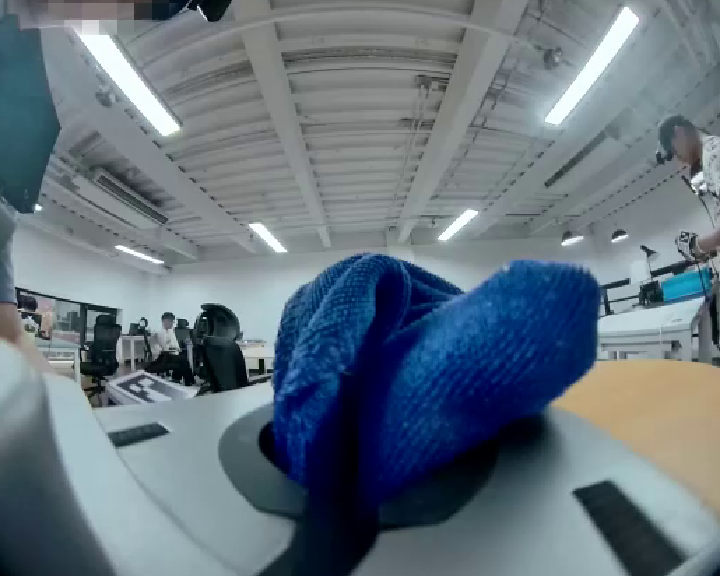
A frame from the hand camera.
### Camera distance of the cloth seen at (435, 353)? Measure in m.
About 0.08 m.

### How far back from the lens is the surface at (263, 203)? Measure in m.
Roughly 2.87 m.

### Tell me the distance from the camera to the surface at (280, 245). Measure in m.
Looks like 3.19 m.

